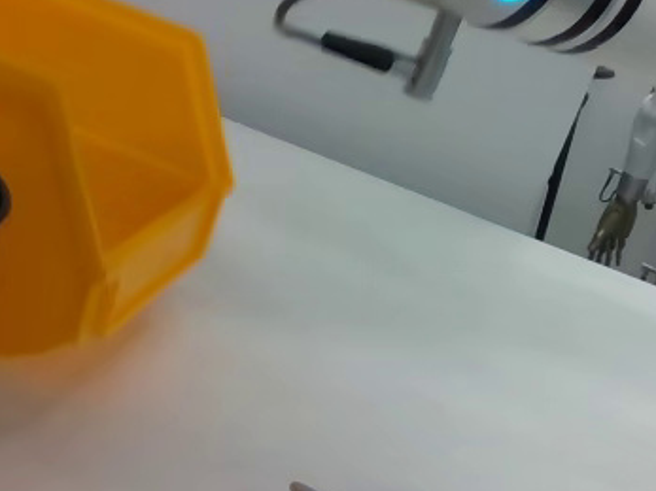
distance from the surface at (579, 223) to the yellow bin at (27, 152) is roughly 2410 mm
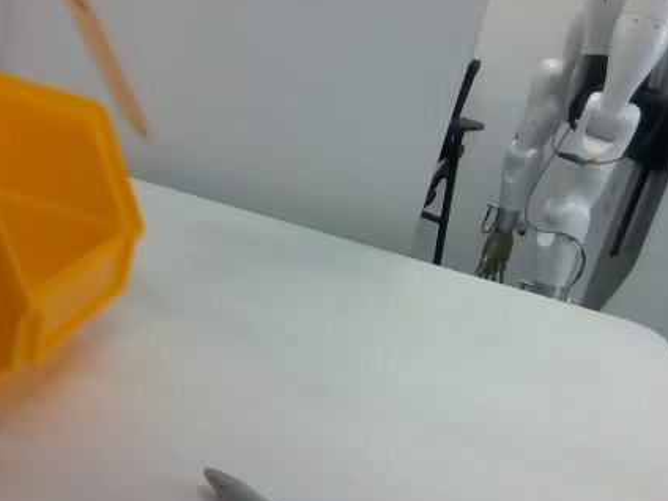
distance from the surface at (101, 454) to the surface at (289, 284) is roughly 284 mm
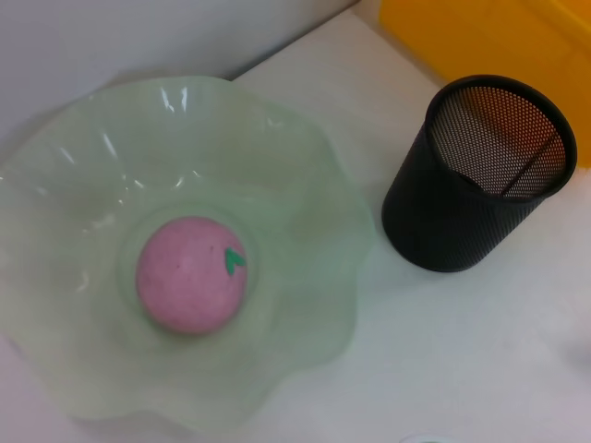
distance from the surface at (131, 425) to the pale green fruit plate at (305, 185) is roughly 179 mm
